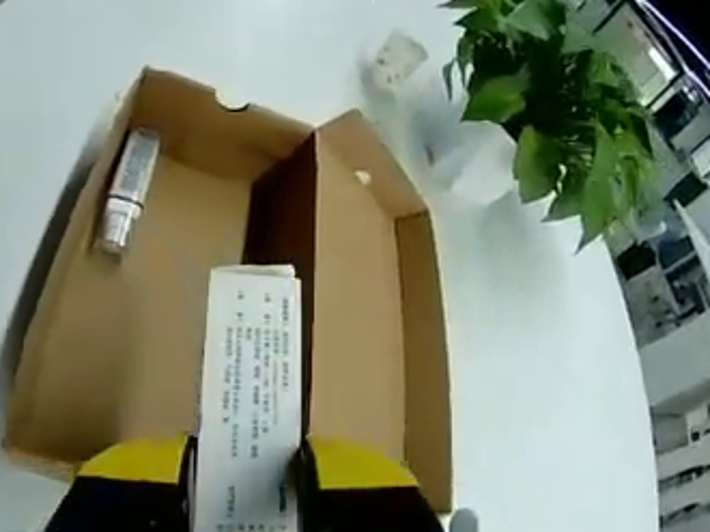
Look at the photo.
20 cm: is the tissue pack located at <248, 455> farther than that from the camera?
No
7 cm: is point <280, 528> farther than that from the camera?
Yes
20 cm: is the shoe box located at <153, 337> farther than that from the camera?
Yes
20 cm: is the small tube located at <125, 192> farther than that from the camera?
Yes
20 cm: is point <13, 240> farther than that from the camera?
Yes
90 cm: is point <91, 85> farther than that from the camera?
No
